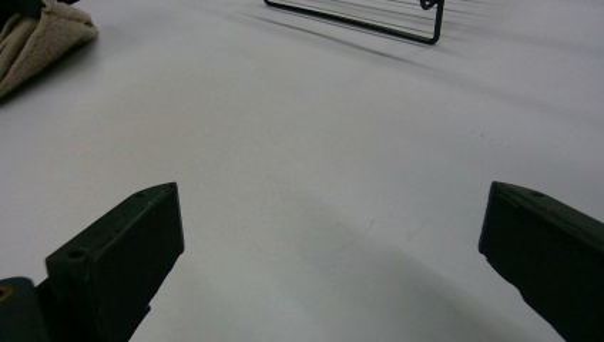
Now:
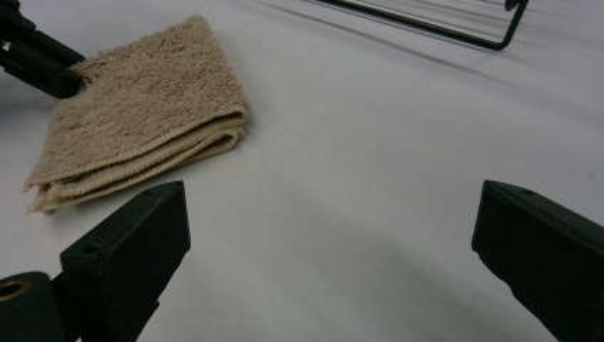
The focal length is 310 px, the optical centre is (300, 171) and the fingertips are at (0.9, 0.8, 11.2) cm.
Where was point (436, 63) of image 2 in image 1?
[379, 56]
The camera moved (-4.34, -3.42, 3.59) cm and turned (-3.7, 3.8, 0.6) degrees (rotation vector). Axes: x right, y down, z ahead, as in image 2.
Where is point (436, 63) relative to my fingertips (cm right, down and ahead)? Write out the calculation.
In image 1: (379, 56)
Lens distortion: small
Corrected for the turn = (379, 56) rotated by (3.7, -3.8, -0.6) degrees = (358, 34)
Shift in x = 358 − 436 = -78 px
Pixels from centre = 358 − 300 = 58 px
Depth = (focal length × move right − pixels from centre × move ahead) / shift = (310 × (-4.34) − 58 × 3.59) / (-78) = (-1345.4 − 208.22) / (-78) = -1553.62 / (-78) = 19.9 cm
Right of the camera = (x − centre x) × depth / focal length = (436 − 300) × 19.9 / 310 = 8.7 cm
Down from the camera = (y − centre y) × depth / focal length = (63 − 171) × 19.9 / 310 = -6.9 cm
From the fingertips = (right, down, depth) − fingertips = (8.7, -6.9, 19.9) − (0.9, 0.8, 11.2) = (7.8, -7.7, 8.7) cm
Between the fingers? no
